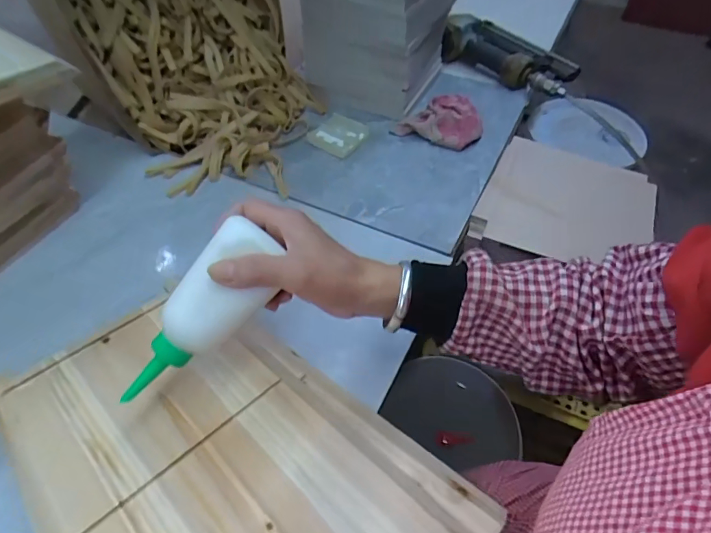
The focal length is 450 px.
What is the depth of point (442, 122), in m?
0.66
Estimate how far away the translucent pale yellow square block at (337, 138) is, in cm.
68.0
